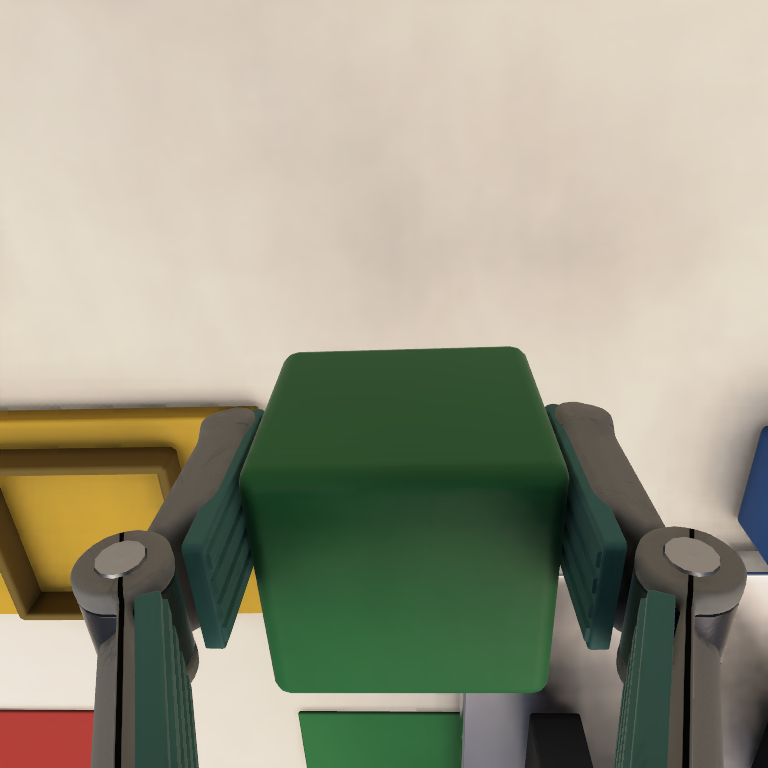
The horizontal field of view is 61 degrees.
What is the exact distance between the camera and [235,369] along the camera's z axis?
30.5 cm

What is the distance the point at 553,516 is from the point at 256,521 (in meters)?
0.054

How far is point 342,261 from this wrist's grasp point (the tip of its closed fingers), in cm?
16.3

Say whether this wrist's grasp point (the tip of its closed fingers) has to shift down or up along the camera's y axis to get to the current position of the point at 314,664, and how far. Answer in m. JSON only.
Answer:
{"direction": "down", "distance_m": 0.038}

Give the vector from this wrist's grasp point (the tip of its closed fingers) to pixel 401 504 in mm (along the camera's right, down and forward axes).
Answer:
(-1, 1, -20)

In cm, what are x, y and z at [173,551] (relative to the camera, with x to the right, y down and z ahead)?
(-3.5, 2.8, 10.8)

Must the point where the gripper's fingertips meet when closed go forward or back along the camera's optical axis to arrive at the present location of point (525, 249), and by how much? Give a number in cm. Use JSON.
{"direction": "forward", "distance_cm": 13.9}

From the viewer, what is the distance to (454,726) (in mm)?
419

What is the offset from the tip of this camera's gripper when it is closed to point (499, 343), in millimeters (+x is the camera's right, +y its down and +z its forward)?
(48, -39, 160)

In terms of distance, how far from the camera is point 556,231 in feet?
0.884

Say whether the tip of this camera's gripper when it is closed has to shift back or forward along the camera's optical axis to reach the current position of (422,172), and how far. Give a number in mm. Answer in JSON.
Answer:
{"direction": "forward", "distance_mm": 126}

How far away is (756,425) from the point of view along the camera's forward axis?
31.0 centimetres

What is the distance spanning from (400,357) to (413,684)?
2.84 inches

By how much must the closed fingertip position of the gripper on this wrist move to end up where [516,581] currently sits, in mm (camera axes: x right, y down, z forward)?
(21, 17, -12)

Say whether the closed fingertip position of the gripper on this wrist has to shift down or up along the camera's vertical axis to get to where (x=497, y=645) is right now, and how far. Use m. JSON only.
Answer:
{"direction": "down", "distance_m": 0.032}

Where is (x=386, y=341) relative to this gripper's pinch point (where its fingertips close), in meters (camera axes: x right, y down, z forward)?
(-0.003, -0.040, 0.161)

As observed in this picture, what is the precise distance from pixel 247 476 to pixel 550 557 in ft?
0.189

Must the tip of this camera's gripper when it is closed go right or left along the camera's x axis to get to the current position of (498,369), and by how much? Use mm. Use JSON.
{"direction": "right", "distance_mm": 22}

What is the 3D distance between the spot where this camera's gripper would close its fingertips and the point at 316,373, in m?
0.033

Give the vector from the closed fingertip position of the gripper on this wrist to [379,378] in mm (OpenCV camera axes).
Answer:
(-5, -22, 10)
